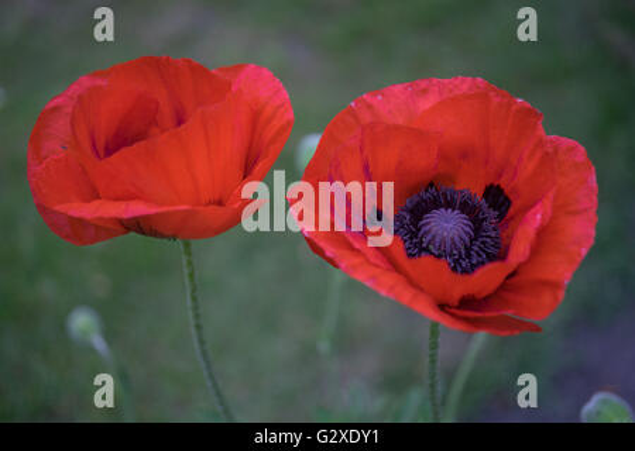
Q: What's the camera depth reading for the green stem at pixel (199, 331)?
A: I'd estimate 44.0cm.
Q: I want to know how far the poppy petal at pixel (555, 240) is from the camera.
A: The depth is 38.4cm.
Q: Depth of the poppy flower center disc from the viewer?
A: 42.4cm or so.
